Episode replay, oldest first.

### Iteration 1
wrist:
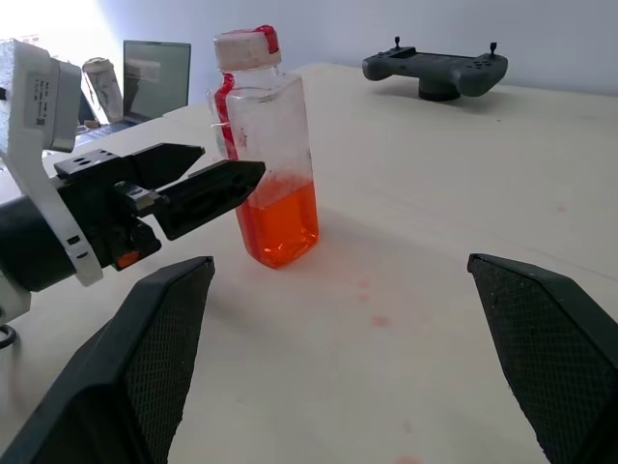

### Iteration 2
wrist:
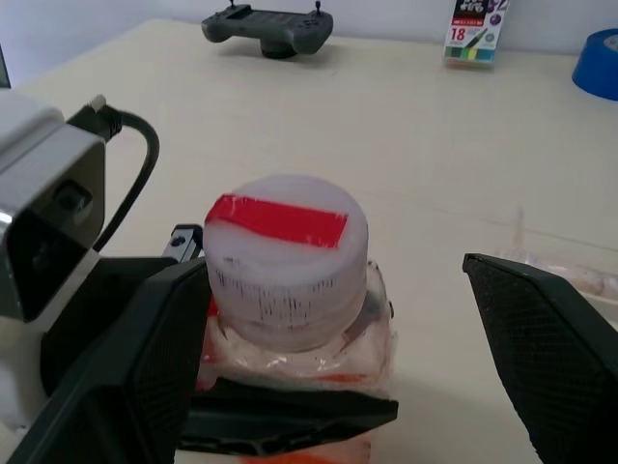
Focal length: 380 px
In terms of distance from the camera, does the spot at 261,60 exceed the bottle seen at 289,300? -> Yep.
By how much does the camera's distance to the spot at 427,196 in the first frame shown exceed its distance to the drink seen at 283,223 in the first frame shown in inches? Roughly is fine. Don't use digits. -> Three inches.
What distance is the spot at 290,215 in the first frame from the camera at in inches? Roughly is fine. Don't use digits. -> Eleven inches.
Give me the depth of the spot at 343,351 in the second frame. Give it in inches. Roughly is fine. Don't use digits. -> Four inches.
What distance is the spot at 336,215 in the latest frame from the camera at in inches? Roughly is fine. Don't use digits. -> Three inches.
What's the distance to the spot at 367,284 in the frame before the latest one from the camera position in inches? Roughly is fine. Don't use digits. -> Ten inches.
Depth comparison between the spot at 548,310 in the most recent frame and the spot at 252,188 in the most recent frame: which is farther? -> The spot at 252,188 in the most recent frame.
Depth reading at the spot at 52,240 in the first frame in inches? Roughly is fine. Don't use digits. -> Seven inches.
